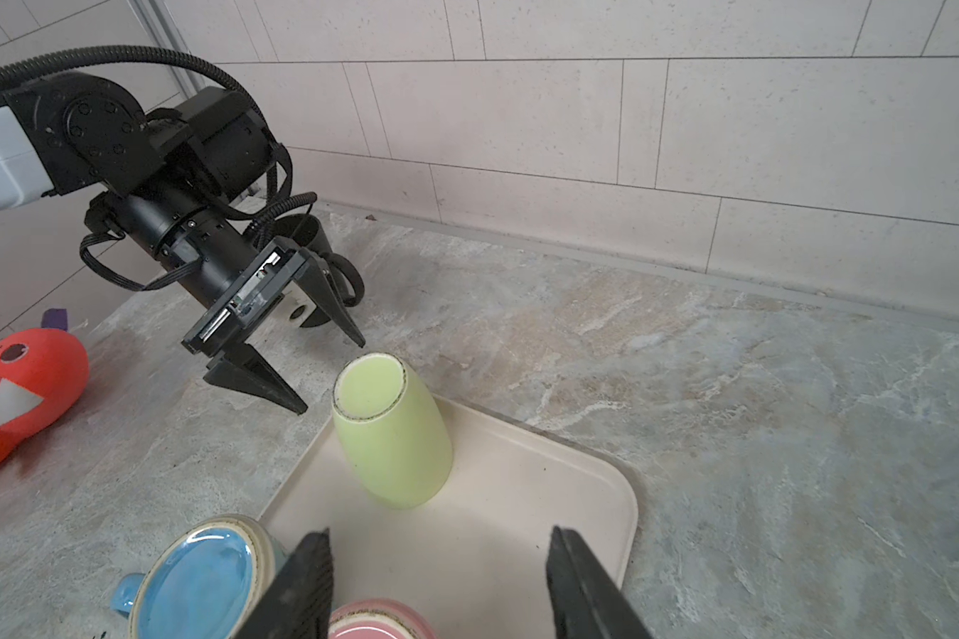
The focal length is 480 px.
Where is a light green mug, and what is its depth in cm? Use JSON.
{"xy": [389, 422], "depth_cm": 33.7}
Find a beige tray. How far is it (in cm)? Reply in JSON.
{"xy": [451, 556], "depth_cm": 36.1}
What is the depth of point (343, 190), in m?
0.747
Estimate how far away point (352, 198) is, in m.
0.746
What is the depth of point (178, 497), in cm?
44.8
